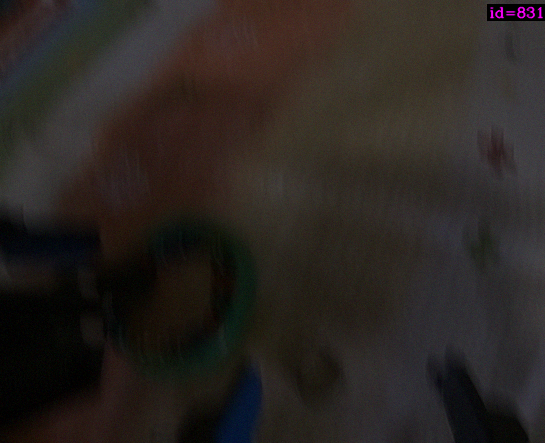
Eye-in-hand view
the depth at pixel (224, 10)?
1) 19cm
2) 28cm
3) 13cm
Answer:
2
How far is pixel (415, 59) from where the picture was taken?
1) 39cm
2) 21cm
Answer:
2
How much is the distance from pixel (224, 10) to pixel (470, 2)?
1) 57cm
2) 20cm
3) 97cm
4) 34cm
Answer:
2
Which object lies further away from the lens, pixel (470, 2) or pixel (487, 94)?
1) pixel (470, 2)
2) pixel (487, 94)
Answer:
1
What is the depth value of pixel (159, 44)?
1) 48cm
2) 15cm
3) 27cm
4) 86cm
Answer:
3
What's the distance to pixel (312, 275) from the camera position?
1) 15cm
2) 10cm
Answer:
1
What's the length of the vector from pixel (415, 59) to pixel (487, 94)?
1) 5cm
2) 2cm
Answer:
1
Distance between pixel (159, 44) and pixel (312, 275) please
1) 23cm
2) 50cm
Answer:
1
